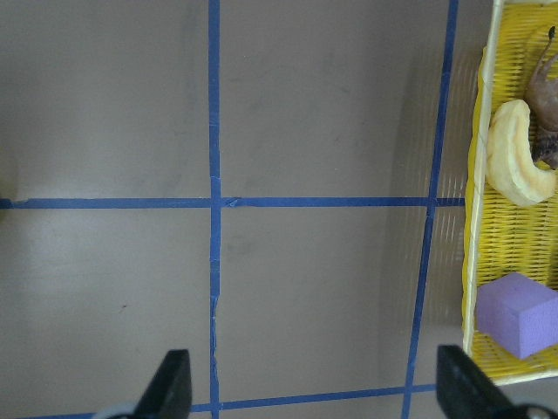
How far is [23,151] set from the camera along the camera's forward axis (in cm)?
36.4

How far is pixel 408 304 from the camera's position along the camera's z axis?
18.54 inches

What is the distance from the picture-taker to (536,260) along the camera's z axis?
478 mm

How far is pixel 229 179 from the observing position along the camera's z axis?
0.402 metres

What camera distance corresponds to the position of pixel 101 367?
0.427 metres

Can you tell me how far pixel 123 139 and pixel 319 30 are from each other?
210 millimetres

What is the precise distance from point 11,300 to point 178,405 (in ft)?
1.157

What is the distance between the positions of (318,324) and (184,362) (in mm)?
339

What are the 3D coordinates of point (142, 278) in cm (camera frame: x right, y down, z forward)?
(-14.0, 6.9, 41.1)

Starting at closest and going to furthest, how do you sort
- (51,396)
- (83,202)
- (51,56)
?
(51,56) → (83,202) → (51,396)

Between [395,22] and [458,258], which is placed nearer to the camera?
[395,22]

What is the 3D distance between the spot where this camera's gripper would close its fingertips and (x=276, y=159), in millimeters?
268

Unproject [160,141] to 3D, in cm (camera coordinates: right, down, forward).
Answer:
(-11.3, -6.5, 38.2)

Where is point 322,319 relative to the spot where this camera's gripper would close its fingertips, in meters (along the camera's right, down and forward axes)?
(0.035, 0.064, 0.296)

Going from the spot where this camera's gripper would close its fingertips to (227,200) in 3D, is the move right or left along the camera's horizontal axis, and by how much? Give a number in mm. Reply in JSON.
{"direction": "left", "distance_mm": 65}

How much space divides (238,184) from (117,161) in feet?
0.379

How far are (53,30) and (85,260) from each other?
0.690 ft

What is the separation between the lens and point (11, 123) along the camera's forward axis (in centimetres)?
35.7

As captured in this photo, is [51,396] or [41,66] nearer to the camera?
[41,66]

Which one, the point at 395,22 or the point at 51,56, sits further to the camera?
the point at 395,22

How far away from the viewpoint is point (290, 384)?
0.471 metres

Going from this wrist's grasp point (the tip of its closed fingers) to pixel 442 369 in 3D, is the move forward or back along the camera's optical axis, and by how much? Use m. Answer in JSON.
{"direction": "back", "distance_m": 0.021}

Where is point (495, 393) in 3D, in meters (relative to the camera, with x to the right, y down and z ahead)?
(0.060, 0.051, 0.112)

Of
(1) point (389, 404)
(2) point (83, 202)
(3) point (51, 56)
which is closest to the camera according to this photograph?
(3) point (51, 56)

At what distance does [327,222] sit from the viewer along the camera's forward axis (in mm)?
430

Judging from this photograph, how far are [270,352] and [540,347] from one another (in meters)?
0.286

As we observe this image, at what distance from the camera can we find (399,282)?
1.517ft
